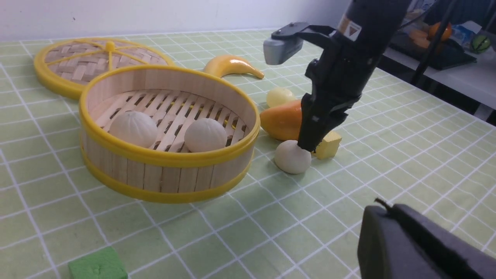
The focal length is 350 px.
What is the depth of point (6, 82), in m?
0.514
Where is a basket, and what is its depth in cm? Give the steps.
Pixel: (161, 173)
Edges: (81, 133), (257, 133)
Apparent span = 257 - 81 = 176 px
Physical span ~ 20.1 cm
Distance = focal length * physical span / apparent span = 350 * 20.1 / 176 = 40.0 cm
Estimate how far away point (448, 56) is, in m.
1.142
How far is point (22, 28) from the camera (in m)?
0.639
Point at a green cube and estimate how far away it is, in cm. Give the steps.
Pixel: (99, 266)
Edges: (69, 262), (121, 262)
Apparent span = 121 - 69 = 52 px
Physical span ~ 3.9 cm
Distance = focal length * physical span / apparent span = 350 * 3.9 / 52 = 26.2 cm
